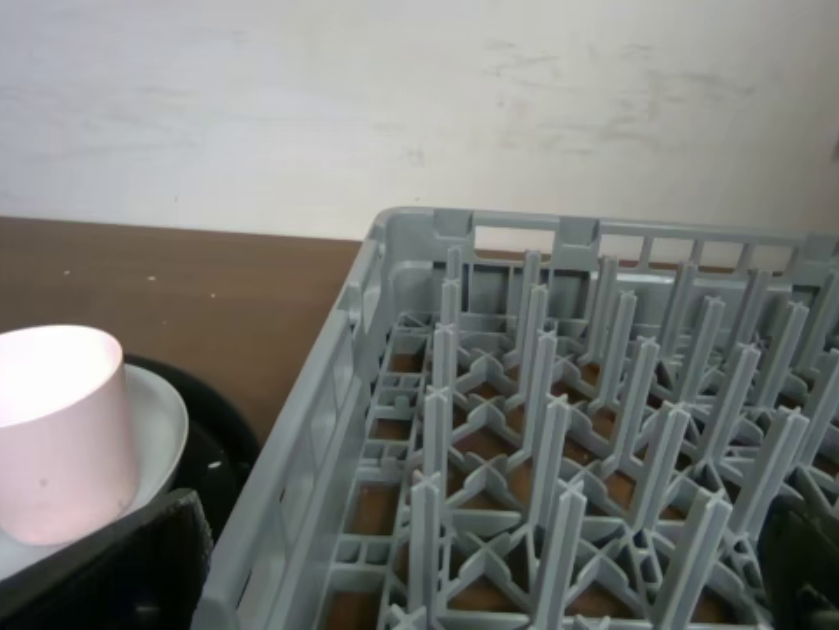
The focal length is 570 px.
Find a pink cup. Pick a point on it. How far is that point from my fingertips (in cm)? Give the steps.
Where the fingertips would meet: pixel (474, 521), depth ≈ 9.5 cm
Pink cup: pixel (37, 429), depth ≈ 23.3 cm
Forward = object depth - fingertip depth = 23.3 - 9.5 = 13.8 cm
Right of the fingertips ≈ -18.2 cm
Down from the fingertips ≈ 1.4 cm
Distance = √(forward² + right² + down²) = √(13.8² + (-18.2)² + 1.4²) = 22.9 cm
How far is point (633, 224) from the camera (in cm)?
43.4
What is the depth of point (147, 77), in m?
0.558
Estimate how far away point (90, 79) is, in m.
0.560
